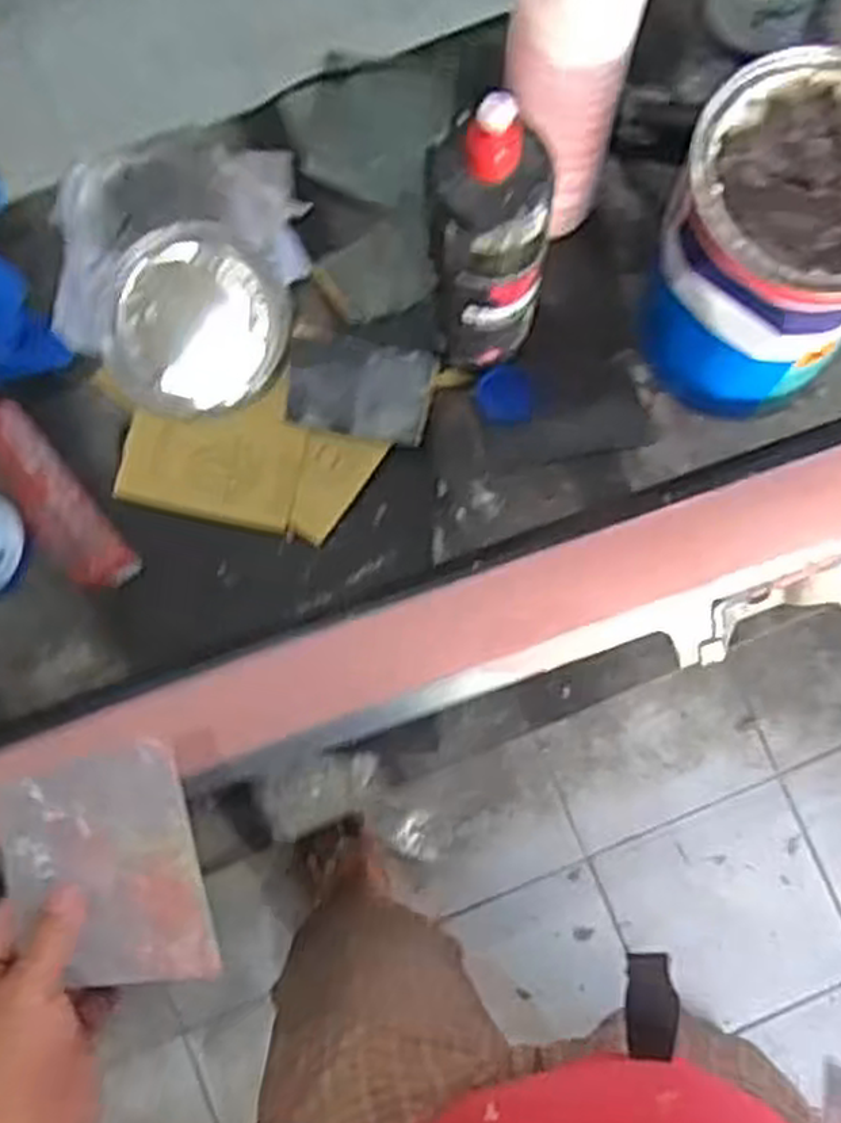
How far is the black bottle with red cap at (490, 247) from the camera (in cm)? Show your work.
Endpoints: (490, 91), (490, 368)
True span ≈ 18.9 cm
Span in pixels = 368 - 91 = 277 px
Focal length ≈ 970 px
Distance = focal length · true span / span in pixels = 970 · 18.9 / 277 = 66.2 cm
